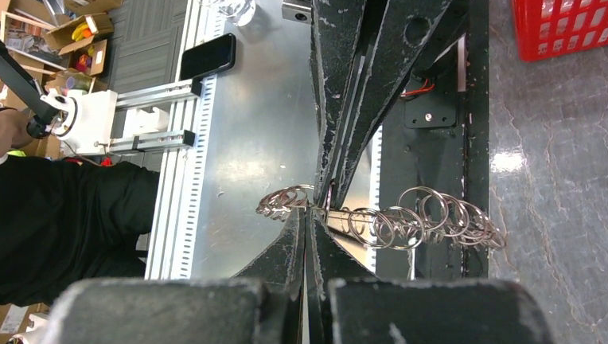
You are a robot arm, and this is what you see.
Prompt: What's the camera's distance to pixel (286, 97)?
[1] 880 mm
[2] 1258 mm
[3] 615 mm
Response: [3]

Prompt: Range to pixel (511, 326)?
[1] 45 mm
[2] 31 mm
Response: [2]

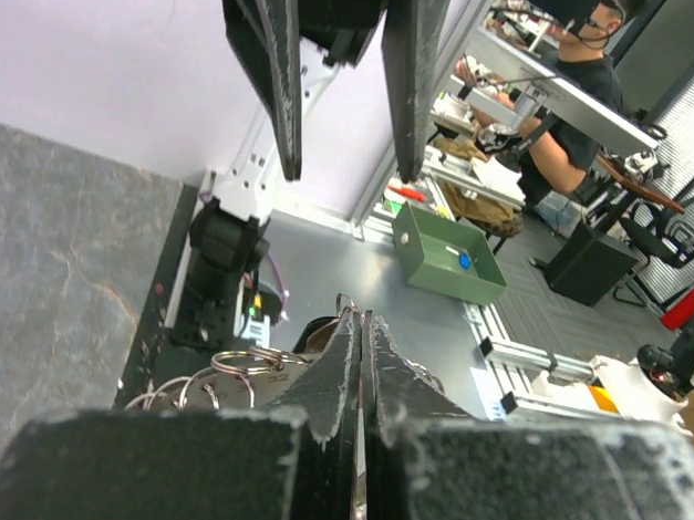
Prompt: What's the camera's distance to pixel (218, 35)?
[1] 724 mm
[2] 359 mm
[3] 178 mm
Response: [1]

Prompt: Range to pixel (498, 96)?
[1] 1363 mm
[2] 925 mm
Response: [2]

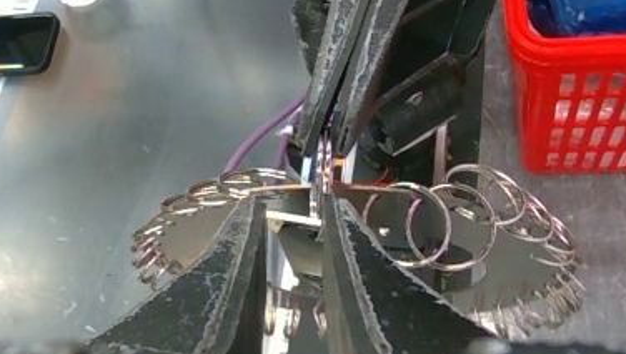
Prompt: What's the camera's distance to pixel (114, 5)?
[1] 2532 mm
[2] 779 mm
[3] 1405 mm
[4] 432 mm
Response: [2]

Prompt: Range to pixel (618, 83)?
[1] 70 mm
[2] 461 mm
[3] 131 mm
[4] 246 mm
Response: [2]

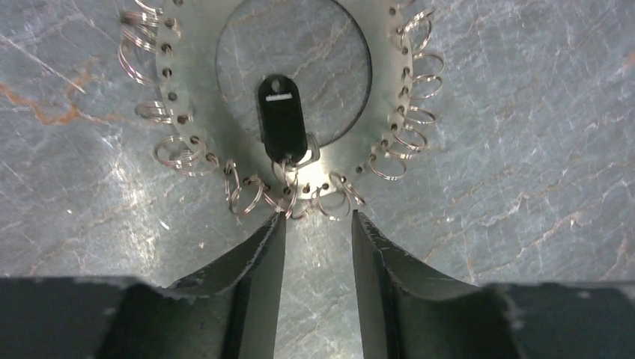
Prompt: What's the camera's distance to pixel (617, 188)?
[1] 501 mm
[2] 149 mm
[3] 81 mm
[4] 273 mm
Response: [4]

Prompt: Range to pixel (487, 248)?
[1] 111 mm
[2] 238 mm
Response: [2]

